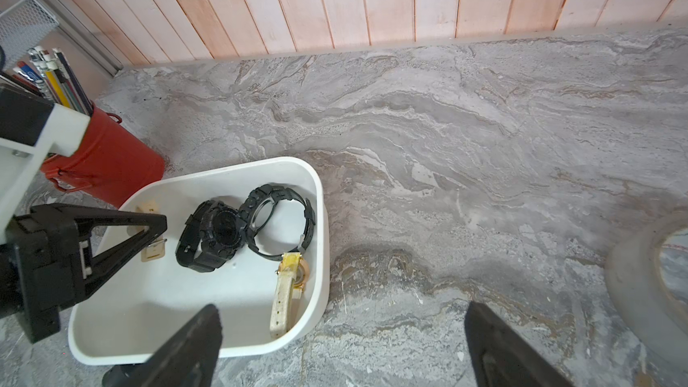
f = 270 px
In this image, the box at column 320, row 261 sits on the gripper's left.
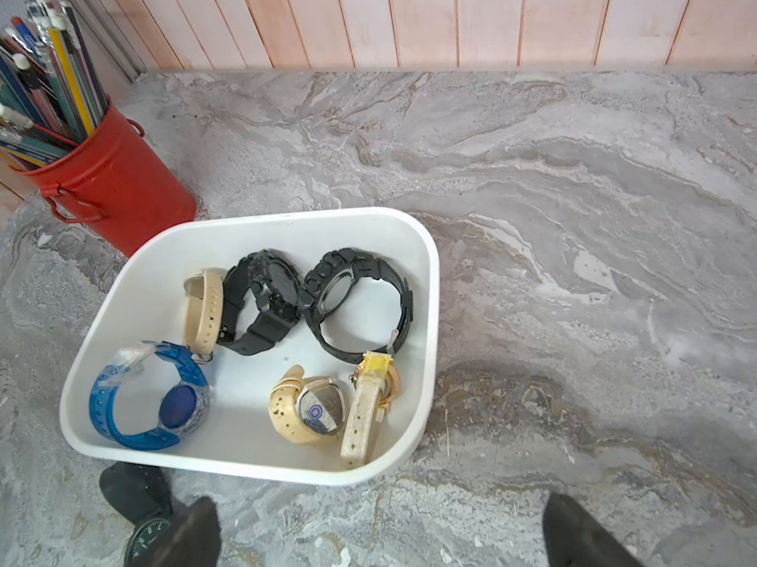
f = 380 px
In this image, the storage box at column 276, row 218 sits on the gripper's left.
